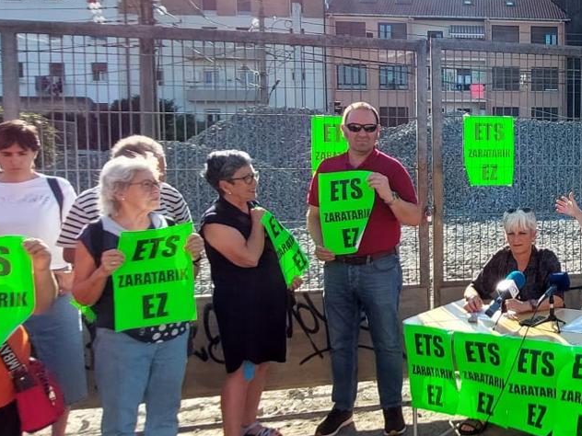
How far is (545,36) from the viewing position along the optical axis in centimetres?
4150

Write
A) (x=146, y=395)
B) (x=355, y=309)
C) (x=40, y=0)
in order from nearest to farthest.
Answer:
(x=146, y=395)
(x=355, y=309)
(x=40, y=0)

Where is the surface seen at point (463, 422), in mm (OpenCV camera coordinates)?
(1226, 1447, 4254)

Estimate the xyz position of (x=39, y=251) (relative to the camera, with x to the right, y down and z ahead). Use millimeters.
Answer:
(-1141, 151, 2929)

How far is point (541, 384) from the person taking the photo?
318cm

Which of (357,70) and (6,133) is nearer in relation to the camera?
(6,133)

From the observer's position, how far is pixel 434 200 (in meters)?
4.77

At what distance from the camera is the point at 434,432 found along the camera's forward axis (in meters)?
4.22

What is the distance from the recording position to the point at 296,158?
4709mm

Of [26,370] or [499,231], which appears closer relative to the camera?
[26,370]

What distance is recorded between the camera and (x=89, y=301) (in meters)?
3.18

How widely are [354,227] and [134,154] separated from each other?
1.42m

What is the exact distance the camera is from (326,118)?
458 centimetres

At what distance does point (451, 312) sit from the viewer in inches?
152

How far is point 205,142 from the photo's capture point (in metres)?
4.52

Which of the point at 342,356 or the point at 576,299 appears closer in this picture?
the point at 342,356

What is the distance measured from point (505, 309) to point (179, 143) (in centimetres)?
255

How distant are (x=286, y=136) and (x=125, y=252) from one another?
185cm

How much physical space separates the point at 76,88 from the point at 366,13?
41.0 metres

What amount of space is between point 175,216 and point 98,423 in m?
2.00

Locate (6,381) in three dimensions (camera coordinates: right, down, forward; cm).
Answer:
(-122, 71, 281)

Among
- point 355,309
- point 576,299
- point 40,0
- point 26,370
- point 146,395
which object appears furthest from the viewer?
point 40,0

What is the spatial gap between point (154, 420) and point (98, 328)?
0.61 metres
